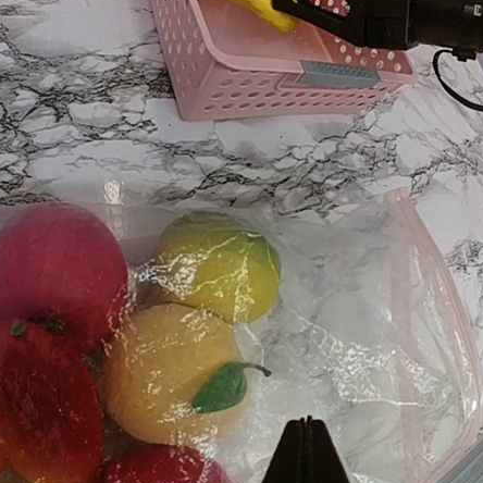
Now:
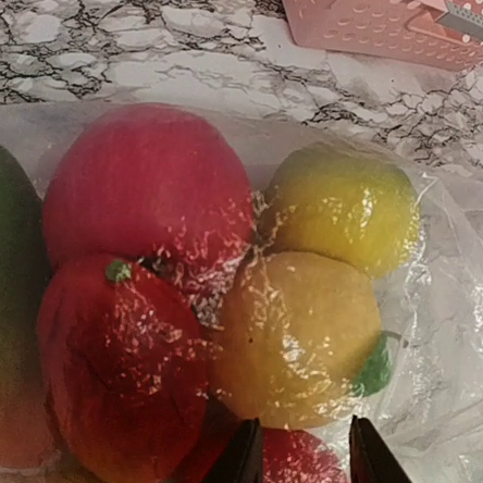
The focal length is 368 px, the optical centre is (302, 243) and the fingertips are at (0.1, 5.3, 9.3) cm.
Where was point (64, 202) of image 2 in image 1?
out of view
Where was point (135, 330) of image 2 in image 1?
[32, 367]
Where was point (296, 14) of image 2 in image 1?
[180, 94]
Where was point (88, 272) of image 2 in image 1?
[0, 330]
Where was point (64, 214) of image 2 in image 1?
out of view
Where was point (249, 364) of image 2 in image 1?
[120, 392]
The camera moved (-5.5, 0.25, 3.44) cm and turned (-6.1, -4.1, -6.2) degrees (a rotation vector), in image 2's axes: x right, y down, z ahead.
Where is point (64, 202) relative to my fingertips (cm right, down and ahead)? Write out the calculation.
Same point in image 1: out of view, so can't triangulate
Depth ≈ 9.0 cm
Right of the camera ≈ -6.8 cm
Down from the camera ≈ -1.2 cm
From the fingertips = (right, down, depth) - fingertips = (-6.8, -1.2, 9.0) - (0.1, 5.3, 9.3) = (-6.9, -6.5, -0.3) cm
Between the fingers? no
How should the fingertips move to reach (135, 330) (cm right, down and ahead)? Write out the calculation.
Same point in image 1: (32, 367)
Lens distortion: too large to triangulate
Depth ≈ 8.1 cm
Right of the camera ≈ -4.0 cm
Down from the camera ≈ 2.1 cm
From the fingertips = (right, down, depth) - fingertips = (-4.0, 2.1, 8.1) - (0.1, 5.3, 9.3) = (-4.1, -3.2, -1.2) cm
Between the fingers? no
